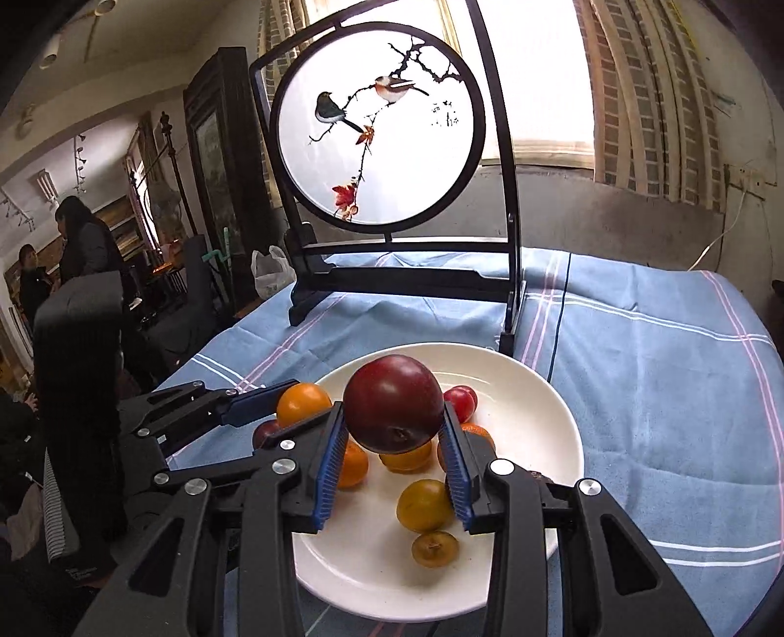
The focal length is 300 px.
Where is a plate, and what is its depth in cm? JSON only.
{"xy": [357, 565], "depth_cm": 16.3}
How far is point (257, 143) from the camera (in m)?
1.196
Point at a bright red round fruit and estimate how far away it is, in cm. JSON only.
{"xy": [393, 399], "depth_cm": 10.0}
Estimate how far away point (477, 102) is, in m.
0.247
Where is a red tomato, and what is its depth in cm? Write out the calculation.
Pixel: (464, 403)
Endpoints: (451, 388), (470, 416)
Size in pixels = √((470 − 451)² + (416 − 388)²) = 34 px
True size ≈ 2.6 cm
Distance = focal length × true size / size in pixels = 300 × 2.6 / 34 = 22.9 cm
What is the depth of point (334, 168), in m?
0.358
